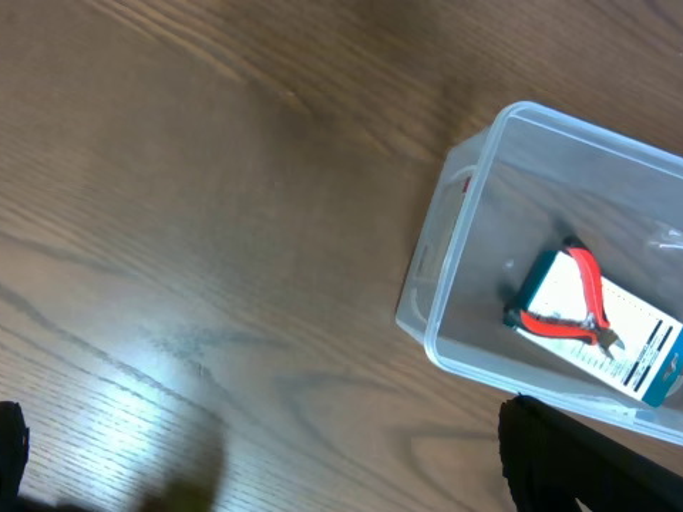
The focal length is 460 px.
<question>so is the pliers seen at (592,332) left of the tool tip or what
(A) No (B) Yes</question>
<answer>A</answer>
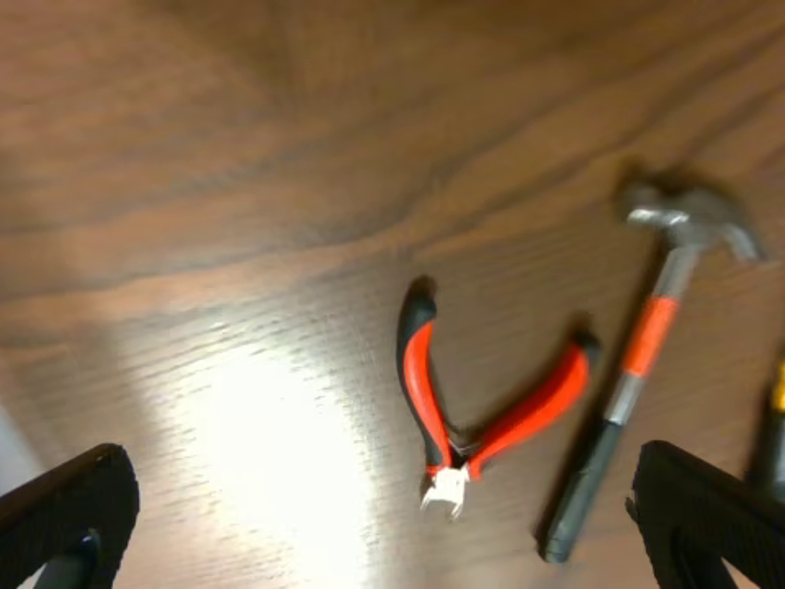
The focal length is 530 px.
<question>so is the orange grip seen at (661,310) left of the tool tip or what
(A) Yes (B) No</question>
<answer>B</answer>
